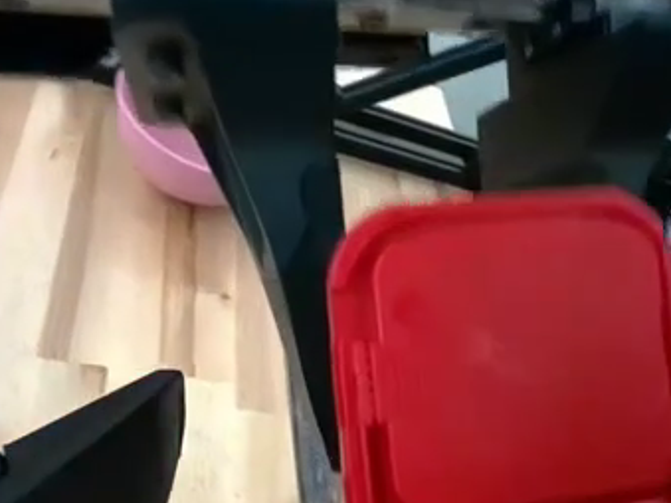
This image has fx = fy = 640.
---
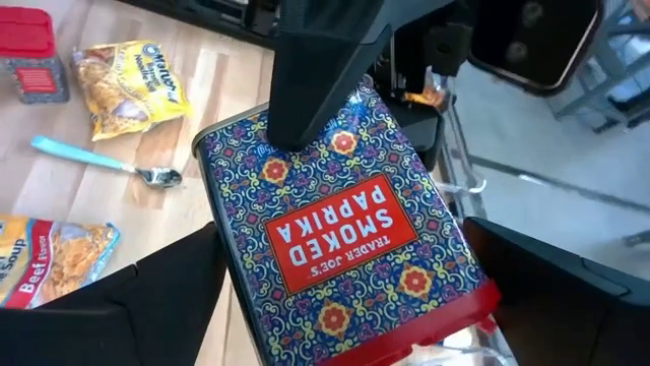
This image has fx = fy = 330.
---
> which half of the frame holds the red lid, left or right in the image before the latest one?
Right.
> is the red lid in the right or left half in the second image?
Left.
